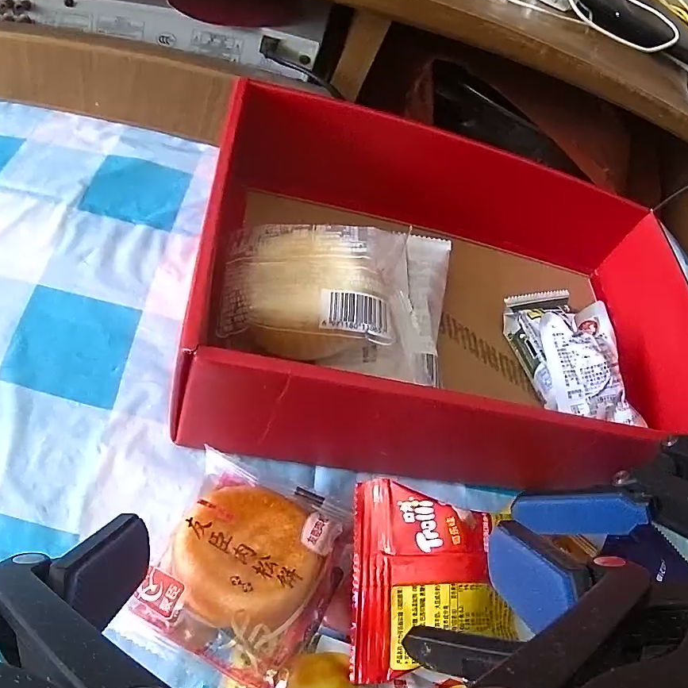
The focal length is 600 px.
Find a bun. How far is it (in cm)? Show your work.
Location: (242, 559)
Endpoints: (182, 522), (308, 596)
Span in the image = sqrt((308 - 182)^2 + (596 - 522)^2) = 146 px
Physical span: about 5.1 cm
Depth = focal length * physical span / span in the image = 600 * 5.1 / 146 = 21.0 cm
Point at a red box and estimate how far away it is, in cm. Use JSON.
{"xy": [356, 161], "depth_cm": 32.6}
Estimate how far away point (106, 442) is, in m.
0.23
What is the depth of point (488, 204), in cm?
35.0
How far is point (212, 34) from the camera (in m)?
0.33
